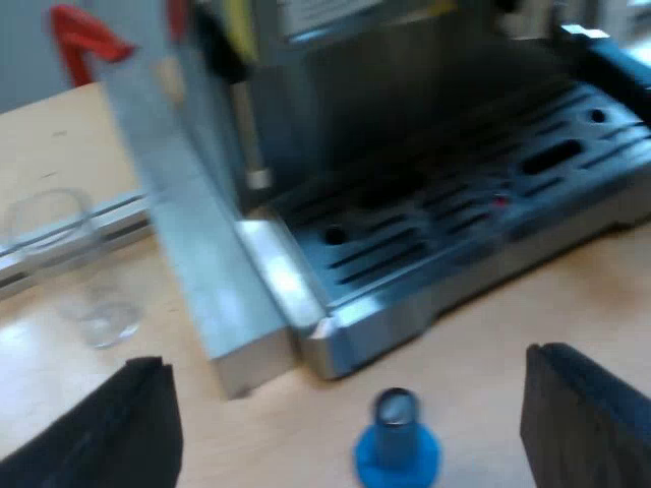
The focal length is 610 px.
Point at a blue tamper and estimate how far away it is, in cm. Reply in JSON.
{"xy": [397, 451], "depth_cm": 33.1}
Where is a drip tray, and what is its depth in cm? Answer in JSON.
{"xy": [446, 214], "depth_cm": 42.4}
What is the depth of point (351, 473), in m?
0.37
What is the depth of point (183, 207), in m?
0.47
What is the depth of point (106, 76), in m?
0.61
